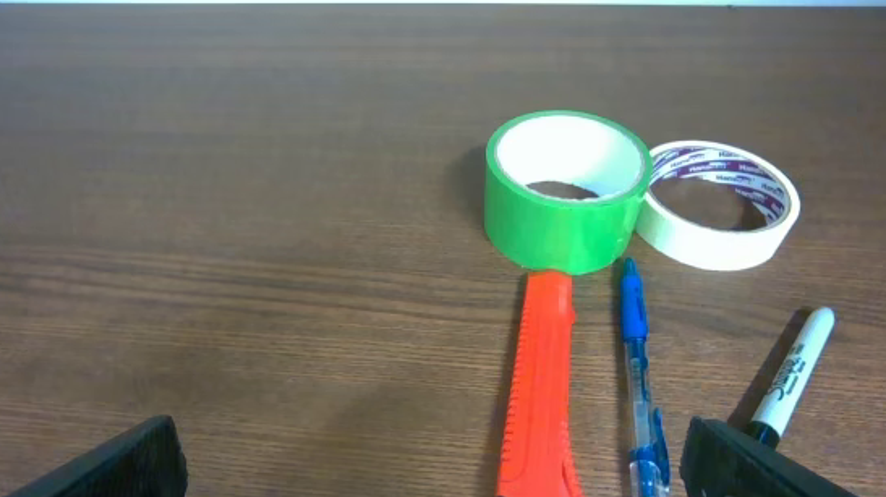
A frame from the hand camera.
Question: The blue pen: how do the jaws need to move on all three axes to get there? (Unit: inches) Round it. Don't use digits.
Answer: right: three inches; down: four inches; forward: four inches

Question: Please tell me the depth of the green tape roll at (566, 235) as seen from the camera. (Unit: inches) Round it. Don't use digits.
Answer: eleven inches

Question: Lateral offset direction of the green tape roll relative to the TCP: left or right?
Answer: right

